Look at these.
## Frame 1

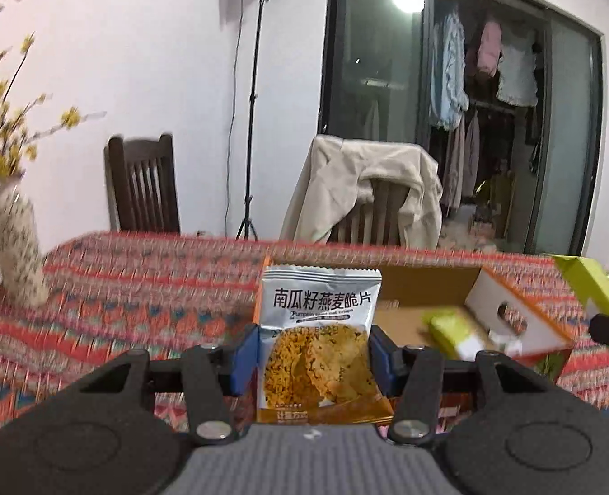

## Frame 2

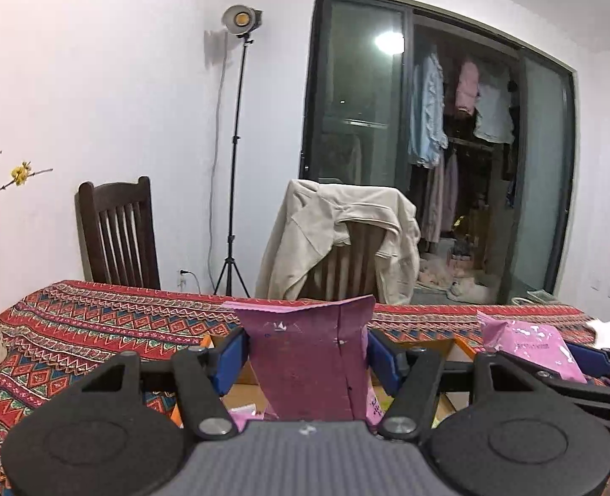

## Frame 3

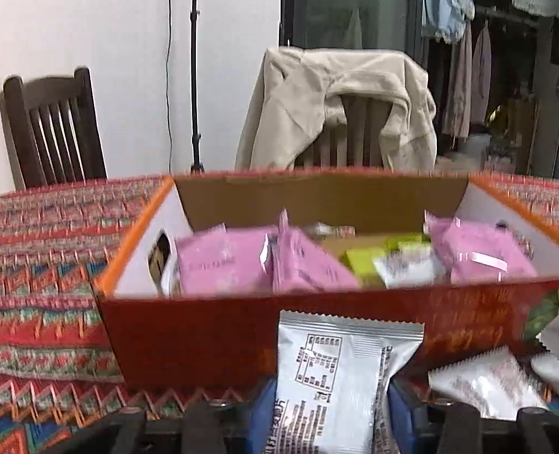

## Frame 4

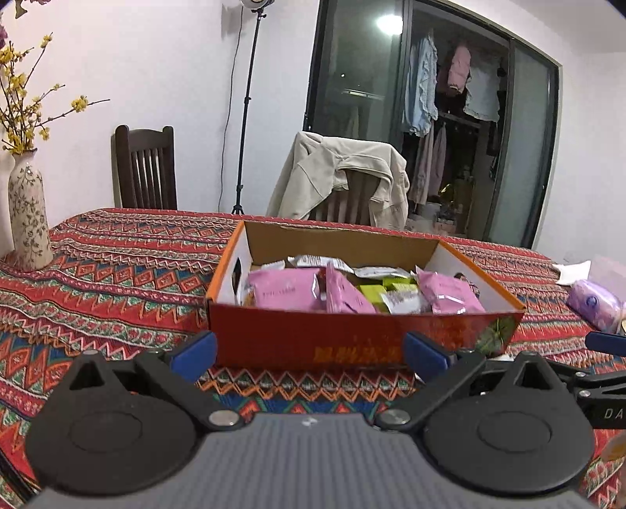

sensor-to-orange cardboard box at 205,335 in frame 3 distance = 212 mm
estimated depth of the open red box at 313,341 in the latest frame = 233 mm
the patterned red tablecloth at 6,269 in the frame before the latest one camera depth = 389 mm
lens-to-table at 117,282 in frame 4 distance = 338 mm
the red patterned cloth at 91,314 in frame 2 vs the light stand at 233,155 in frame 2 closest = the red patterned cloth
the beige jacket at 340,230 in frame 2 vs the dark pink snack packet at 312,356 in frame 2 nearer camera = the dark pink snack packet
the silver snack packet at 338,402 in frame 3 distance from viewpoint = 135 mm
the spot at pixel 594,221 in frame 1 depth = 2023 mm
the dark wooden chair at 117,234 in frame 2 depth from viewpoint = 837 mm
